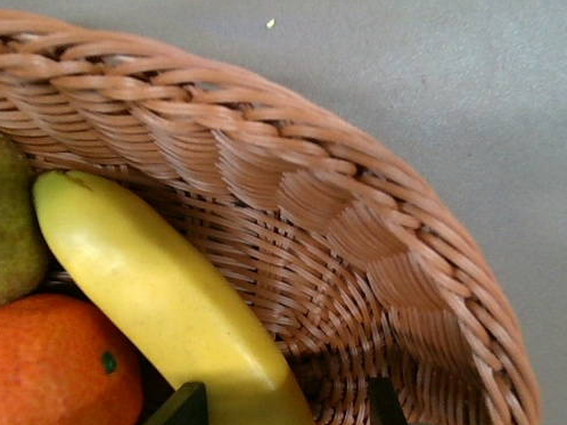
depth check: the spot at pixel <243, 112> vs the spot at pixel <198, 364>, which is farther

spot at pixel <198, 364>

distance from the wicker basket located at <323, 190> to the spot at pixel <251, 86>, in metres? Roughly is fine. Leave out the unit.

0.04

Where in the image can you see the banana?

<175, 293>

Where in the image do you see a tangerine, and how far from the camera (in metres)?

<27, 385>, 0.14 meters

